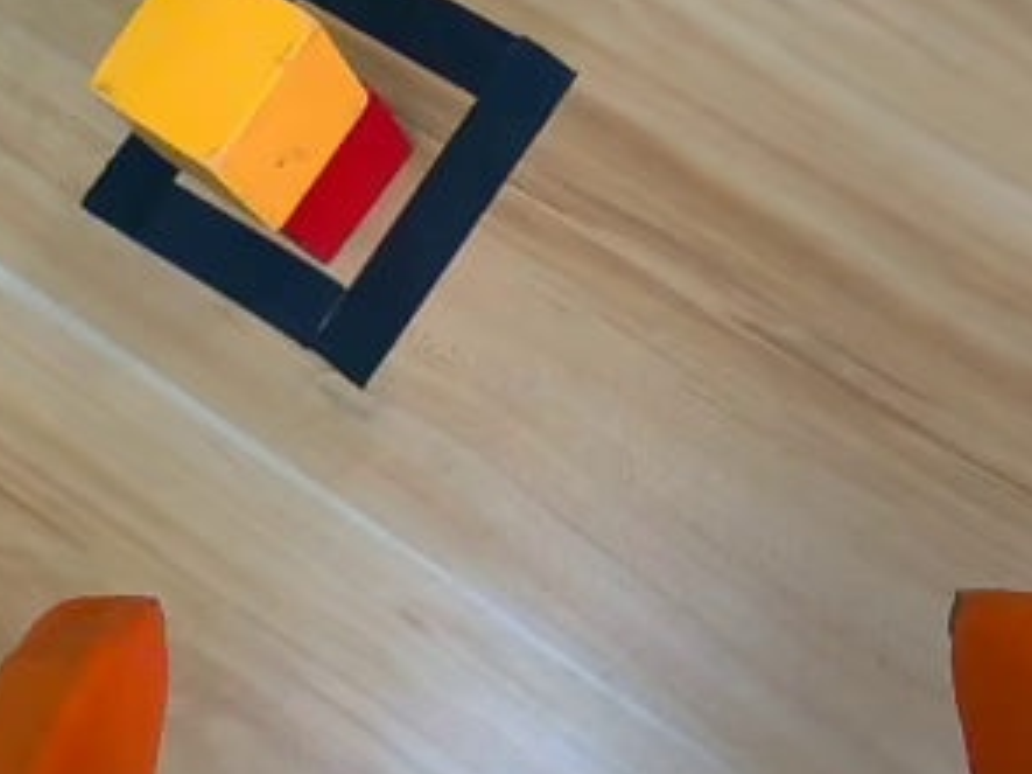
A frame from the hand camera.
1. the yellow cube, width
Approximately 2.1in.
